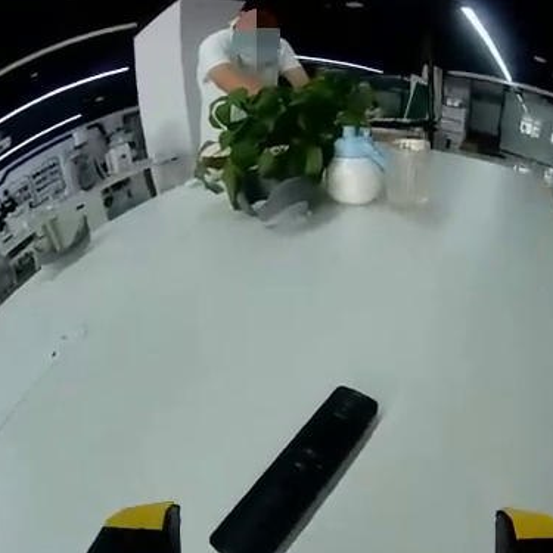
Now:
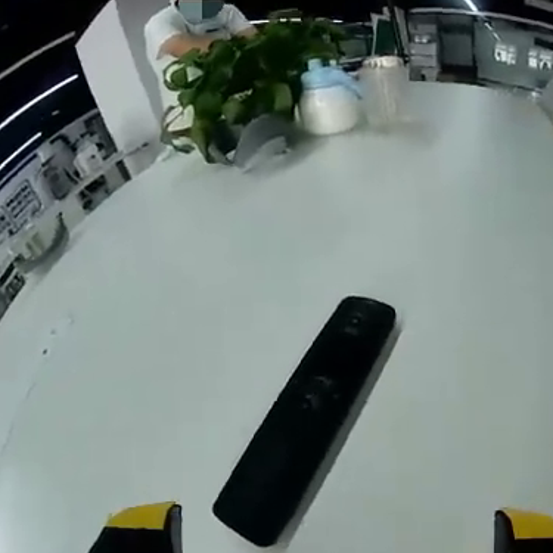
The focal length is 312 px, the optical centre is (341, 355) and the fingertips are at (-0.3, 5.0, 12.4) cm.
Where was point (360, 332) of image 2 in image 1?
[347, 417]
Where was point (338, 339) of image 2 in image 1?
[328, 421]
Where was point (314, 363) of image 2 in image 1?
[306, 438]
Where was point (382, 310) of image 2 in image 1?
[366, 402]
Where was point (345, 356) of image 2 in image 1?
[332, 436]
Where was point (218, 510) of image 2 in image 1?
[215, 541]
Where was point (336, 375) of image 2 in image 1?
[321, 450]
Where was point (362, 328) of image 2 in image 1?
[348, 414]
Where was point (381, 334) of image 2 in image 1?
[364, 419]
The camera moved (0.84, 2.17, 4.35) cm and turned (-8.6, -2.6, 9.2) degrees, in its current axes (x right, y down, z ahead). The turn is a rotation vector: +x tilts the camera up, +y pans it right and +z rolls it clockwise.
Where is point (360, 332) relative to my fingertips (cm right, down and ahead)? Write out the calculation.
Same point in image 1: (347, 417)
Lens distortion: small
Corrected for the turn = (347, 417) rotated by (8.6, 2.6, -9.2) degrees = (367, 367)
Shift in y = 367 − 332 = 35 px
Pixels from centre = 367 − 355 = 12 px
Depth = (focal length × move down − pixels from centre × move ahead) ÷ shift = (312 × 2.17 − 12 × 4.35) ÷ 35 = (677.04 − 52.2) ÷ 35 = 624.84 ÷ 35 = 17.9 cm
Right of the camera = (x − centre x) × depth ÷ focal length = (360 − 341) × 17.9 ÷ 312 = 1.1 cm
Down from the camera = (y − centre y) × depth ÷ focal length = (332 − 355) × 17.9 ÷ 312 = -1.3 cm
From the fingertips = (right, down, depth) − fingertips = (1.1, -1.3, 17.9) − (-0.3, 5.0, 12.4) = (1.4, -6.3, 5.5) cm
Between the fingers? no
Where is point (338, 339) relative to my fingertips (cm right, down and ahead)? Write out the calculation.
Same point in image 1: (328, 421)
Lens distortion: small
Corrected for the turn = (328, 421) rotated by (8.6, 2.6, -9.2) degrees = (349, 373)
Shift in y = 373 − 339 = 34 px
Pixels from centre = 373 − 355 = 18 px
Depth = (focal length × move down − pixels from centre × move ahead) ÷ shift = (312 × 2.17 − 18 × 4.35) ÷ 34 = (677.04 − 78.3) ÷ 34 = 598.74 ÷ 34 = 17.6 cm
Right of the camera = (x − centre x) × depth ÷ focal length = (338 − 341) × 17.6 ÷ 312 = -0.2 cm
Down from the camera = (y − centre y) × depth ÷ focal length = (339 − 355) × 17.6 ÷ 312 = -0.9 cm
From the fingertips = (right, down, depth) − fingertips = (-0.2, -0.9, 17.6) − (-0.3, 5.0, 12.4) = (0.1, -5.9, 5.2) cm
Between the fingers? no
